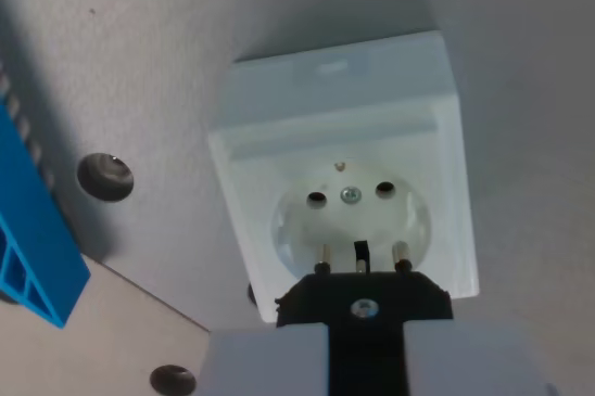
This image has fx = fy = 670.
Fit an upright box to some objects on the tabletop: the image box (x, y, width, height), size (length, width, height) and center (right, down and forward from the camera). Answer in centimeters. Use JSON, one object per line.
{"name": "white power socket", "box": [208, 33, 271, 289], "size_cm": [5.8, 5.7, 4.9], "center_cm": [1.5, -0.8, 18.3]}

